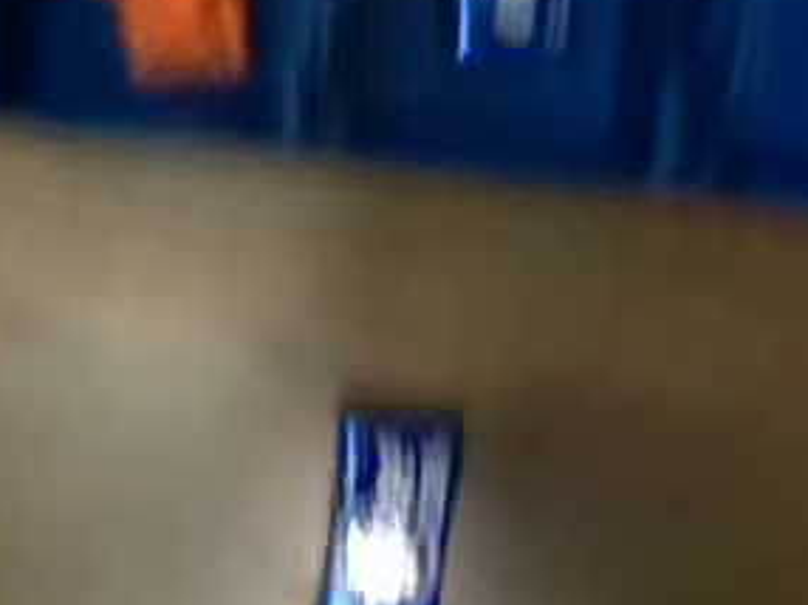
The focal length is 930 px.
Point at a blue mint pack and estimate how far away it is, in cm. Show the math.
Position in the image: (399, 442)
Edges: (331, 536), (444, 550)
Apparent span = √((444 - 331)² + (550 - 536)²) = 114 px
Actual span ≈ 3.3 cm
Depth = focal length × actual span / apparent span = 930 × 3.3 / 114 = 26.9 cm
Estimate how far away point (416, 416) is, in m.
0.30
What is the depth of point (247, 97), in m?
0.26
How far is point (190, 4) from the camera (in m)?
0.25
